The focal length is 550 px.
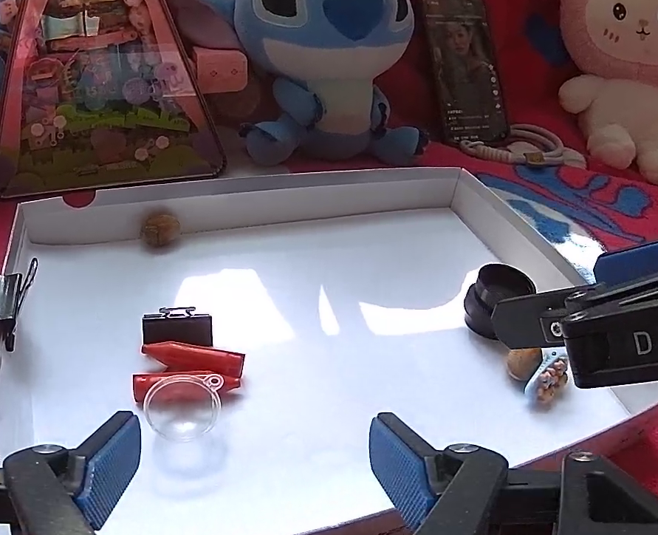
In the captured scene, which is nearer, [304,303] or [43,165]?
[304,303]

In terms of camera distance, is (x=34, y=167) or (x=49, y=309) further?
(x=34, y=167)

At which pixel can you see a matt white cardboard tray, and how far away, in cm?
(360, 377), 25.4 cm

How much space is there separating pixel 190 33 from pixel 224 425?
32.9 cm

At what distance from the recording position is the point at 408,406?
244 mm

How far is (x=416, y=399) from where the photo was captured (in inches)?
9.80

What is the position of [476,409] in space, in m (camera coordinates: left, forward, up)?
(-0.071, 0.249, -0.066)

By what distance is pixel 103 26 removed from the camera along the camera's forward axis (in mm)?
333

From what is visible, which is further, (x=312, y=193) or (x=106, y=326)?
(x=312, y=193)

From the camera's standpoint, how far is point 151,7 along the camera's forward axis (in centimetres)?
33.8

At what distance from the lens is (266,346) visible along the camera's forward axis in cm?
26.2

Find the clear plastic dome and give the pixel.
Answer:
(181, 409)

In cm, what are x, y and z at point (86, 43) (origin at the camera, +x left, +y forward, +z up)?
(16.4, 33.5, 15.8)

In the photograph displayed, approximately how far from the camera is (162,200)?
319 millimetres

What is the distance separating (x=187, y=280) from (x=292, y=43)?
198 mm

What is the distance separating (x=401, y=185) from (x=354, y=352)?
15.1 centimetres

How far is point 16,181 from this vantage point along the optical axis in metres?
0.36

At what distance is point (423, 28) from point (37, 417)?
482 mm

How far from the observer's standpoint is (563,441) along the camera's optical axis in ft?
0.78
